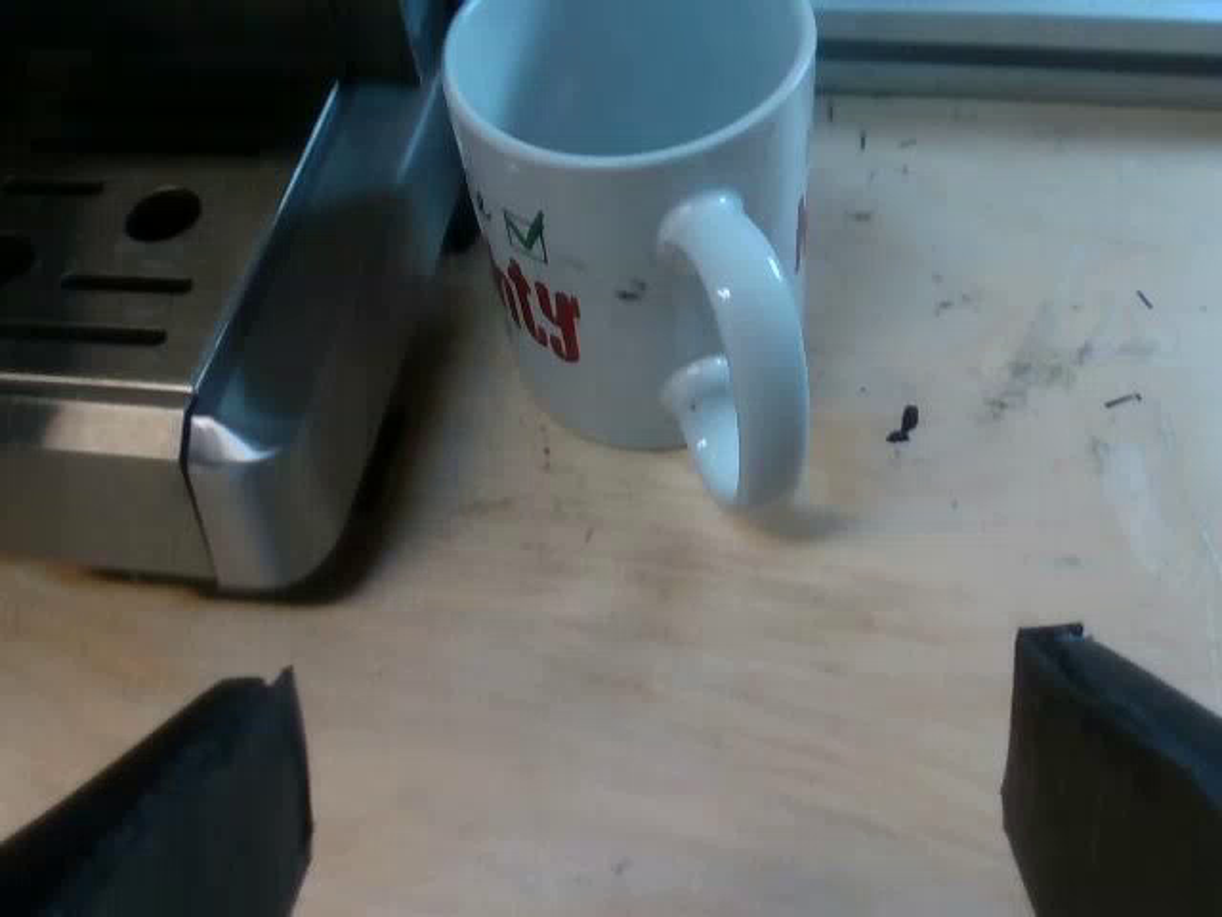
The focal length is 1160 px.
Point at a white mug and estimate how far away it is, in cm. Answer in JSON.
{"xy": [634, 132], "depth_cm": 30.6}
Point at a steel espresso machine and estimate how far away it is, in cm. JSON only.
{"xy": [231, 172], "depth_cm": 29.6}
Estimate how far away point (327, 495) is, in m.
0.267
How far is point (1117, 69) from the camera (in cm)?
35.7
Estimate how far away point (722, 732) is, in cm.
25.9
